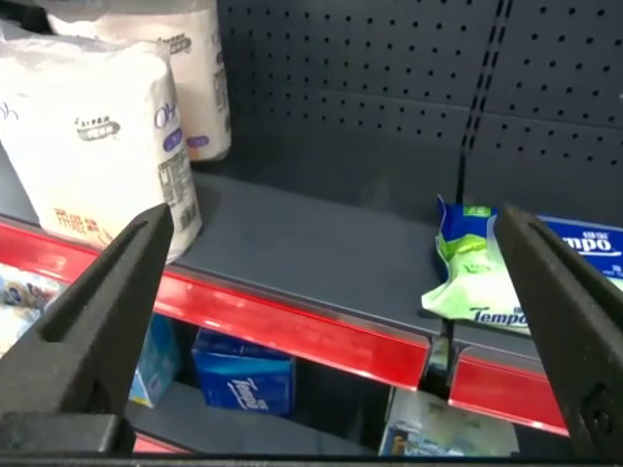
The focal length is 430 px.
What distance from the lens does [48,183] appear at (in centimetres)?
32.8

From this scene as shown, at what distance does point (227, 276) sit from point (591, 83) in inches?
16.59

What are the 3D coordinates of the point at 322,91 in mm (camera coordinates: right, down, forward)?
(14, -181, 544)

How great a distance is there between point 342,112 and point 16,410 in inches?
20.84

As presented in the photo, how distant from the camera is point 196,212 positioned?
1.216 feet

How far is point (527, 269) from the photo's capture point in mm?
113

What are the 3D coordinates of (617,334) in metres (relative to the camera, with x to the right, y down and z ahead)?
(0.057, 0.019, 0.081)

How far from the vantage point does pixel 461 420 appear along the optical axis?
48.4 cm

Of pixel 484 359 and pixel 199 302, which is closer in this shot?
pixel 484 359

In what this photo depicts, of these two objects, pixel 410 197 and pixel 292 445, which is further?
pixel 292 445

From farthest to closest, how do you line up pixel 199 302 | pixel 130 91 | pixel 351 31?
pixel 351 31
pixel 199 302
pixel 130 91

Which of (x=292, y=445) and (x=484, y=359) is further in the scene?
(x=292, y=445)

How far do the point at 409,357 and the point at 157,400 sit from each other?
55.2 cm

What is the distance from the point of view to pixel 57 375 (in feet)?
0.231

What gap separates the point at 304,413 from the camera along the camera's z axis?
2.288ft

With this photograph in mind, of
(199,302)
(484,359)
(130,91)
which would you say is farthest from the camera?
(199,302)

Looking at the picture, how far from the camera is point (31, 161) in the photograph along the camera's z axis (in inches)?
12.53

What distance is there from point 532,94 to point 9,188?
1.894ft

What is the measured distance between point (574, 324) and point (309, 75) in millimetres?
500

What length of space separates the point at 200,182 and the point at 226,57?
7.86 inches

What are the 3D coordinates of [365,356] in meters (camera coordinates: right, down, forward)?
(0.039, 0.090, 0.314)

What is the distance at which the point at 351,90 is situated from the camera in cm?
53.3

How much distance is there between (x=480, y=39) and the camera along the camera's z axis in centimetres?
45.6
